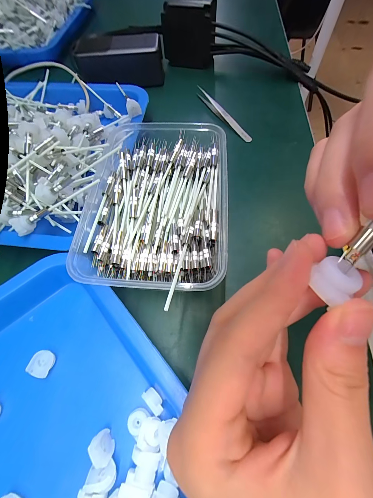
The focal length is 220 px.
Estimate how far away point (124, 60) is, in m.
0.326
